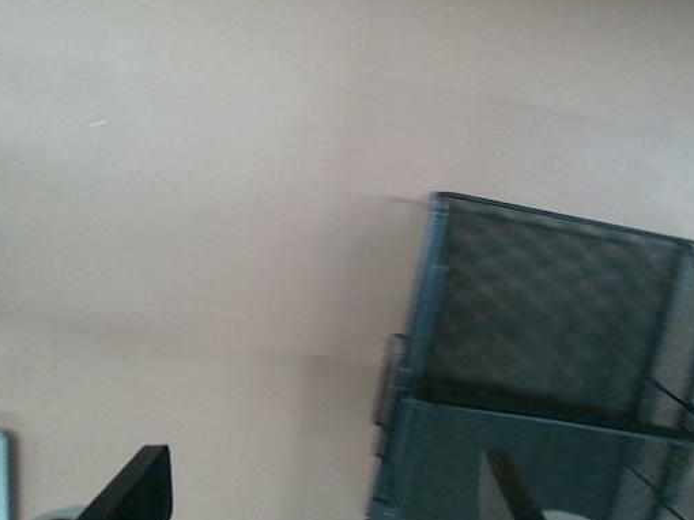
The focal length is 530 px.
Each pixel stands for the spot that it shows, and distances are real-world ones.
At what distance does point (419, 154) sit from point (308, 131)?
0.100 m

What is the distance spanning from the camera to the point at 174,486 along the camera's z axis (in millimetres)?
510

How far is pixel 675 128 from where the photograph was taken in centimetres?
45.9

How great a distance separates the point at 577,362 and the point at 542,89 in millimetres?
253

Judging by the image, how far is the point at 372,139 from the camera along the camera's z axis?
46.4 cm

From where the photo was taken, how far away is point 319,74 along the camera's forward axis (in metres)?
0.458

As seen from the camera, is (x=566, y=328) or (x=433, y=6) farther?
(x=566, y=328)

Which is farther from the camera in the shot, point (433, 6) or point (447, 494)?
point (447, 494)

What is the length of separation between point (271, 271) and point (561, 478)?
34.5 centimetres

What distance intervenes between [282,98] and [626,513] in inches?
19.78

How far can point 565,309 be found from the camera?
1.572 ft

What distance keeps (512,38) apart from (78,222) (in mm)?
415

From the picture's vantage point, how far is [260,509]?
0.513m

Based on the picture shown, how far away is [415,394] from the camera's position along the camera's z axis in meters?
0.345

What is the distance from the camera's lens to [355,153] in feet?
1.529

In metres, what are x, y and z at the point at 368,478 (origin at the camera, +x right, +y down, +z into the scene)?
(0.021, 0.213, 0.507)

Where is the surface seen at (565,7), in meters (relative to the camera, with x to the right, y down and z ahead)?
(0.188, -0.217, 0.447)

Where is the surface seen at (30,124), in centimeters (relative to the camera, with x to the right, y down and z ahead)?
(-27.5, -11.8, 46.6)

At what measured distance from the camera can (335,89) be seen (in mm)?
459

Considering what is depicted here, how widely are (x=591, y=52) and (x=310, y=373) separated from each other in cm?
38.1
